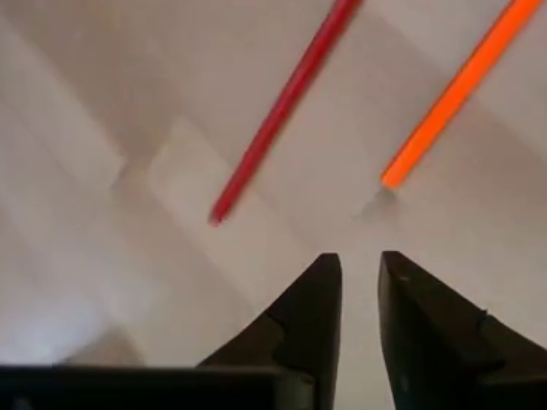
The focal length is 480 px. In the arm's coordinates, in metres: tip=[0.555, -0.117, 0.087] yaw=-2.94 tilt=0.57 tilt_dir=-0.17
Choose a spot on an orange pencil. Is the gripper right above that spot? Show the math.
Orange pencil: at (529, 0)
Spot straight below the gripper: (462, 211)
Gap right in the picture ≈ 0.020 m
Gap up in the picture ≈ 0.074 m
Picture right, in the arm's axes = (cos(yaw), sin(yaw)) = (cos(-2.94), sin(-2.94)) = (-0.980, -0.200)
Picture up, in the arm's axes = (-sin(yaw), cos(yaw)) = (0.200, -0.980)
Move = gap right · picture right + gap up · picture up = 0.020 · (-0.980, -0.200) + 0.074 · (0.200, -0.980) = (-0.005, -0.077) m
New position = tip + move = (0.555, -0.117) + (-0.005, -0.077) = (0.550, -0.194) m
Distance to move = √((-0.005)² + (-0.077)²) = 0.077 m
Lined up (within 0.02 m)? 0.077 ≥ 0.02, so no
